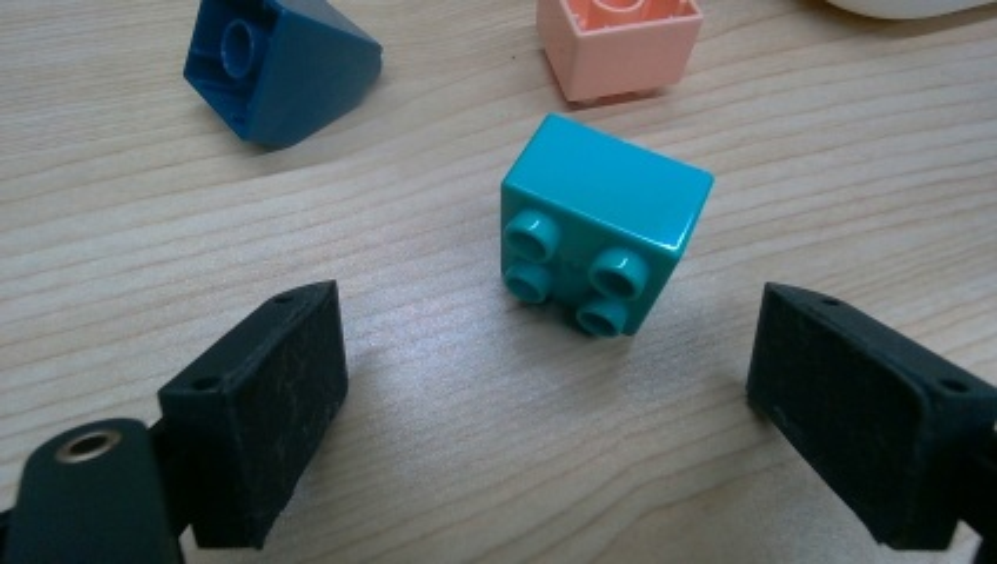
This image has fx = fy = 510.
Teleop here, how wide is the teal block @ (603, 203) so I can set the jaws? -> 3.1 cm.
